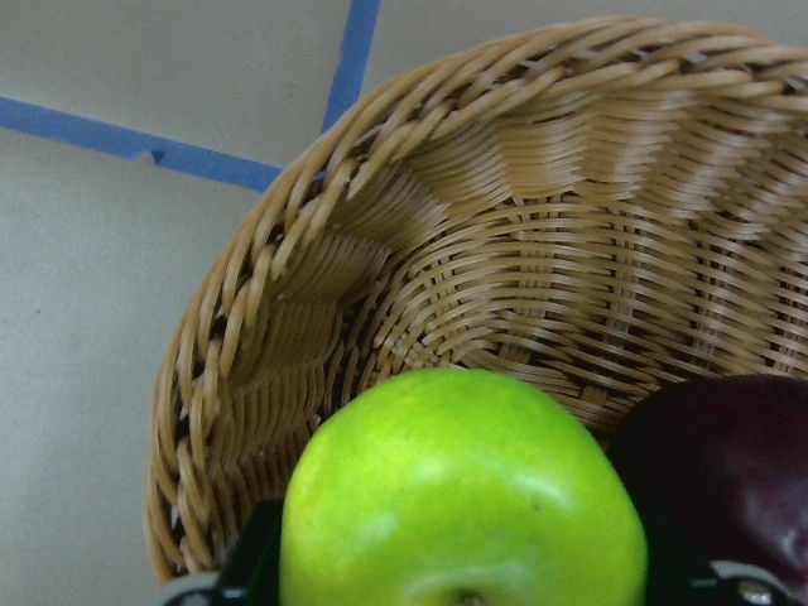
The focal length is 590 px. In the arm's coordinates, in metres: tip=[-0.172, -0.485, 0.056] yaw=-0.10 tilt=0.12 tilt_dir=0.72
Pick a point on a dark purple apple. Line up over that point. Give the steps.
Dark purple apple: pixel (720, 467)
Going straight down, the gripper lands at: (449, 514)
Offset right in the image ≈ 0.070 m
Offset up in the image ≈ 0.013 m
Image right, in the arm's axes = (cos(yaw), sin(yaw)) = (cos(-0.10), sin(-0.10)) = (0.995, -0.100)
Image up, in the arm's axes = (-sin(yaw), cos(yaw)) = (0.100, 0.995)
Move = offset right × image right + offset up × image up = 0.070 × (0.995, -0.100) + 0.013 × (0.100, 0.995) = (0.071, 0.006) m
Goal = tip + move = (-0.172, -0.485) + (0.071, 0.006) = (-0.101, -0.479) m
Distance to move = √(0.071² + 0.006²) = 0.071 m
Lined up to begin with (within 0.02 m)? 0.071 ≥ 0.02, so no
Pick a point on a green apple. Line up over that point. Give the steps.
Green apple: pixel (462, 493)
Going straight down, the gripper lands at: (449, 514)
Offset right in the image ≈ -0.004 m
Offset up in the image ≈ 0.022 m
Image right, in the arm's axes = (cos(yaw), sin(yaw)) = (cos(-0.10), sin(-0.10)) = (0.995, -0.100)
Image up, in the arm's axes = (-sin(yaw), cos(yaw)) = (0.100, 0.995)
Move = offset right × image right + offset up × image up = -0.004 × (0.995, -0.100) + 0.022 × (0.100, 0.995) = (-0.002, 0.022) m
Goal = tip + move = (-0.172, -0.485) + (-0.002, 0.022) = (-0.174, -0.463) m
Distance to move = √((-0.002)² + 0.022²) = 0.022 m
Lined up to begin with (within 0.02 m)? 0.022 ≥ 0.02, so no
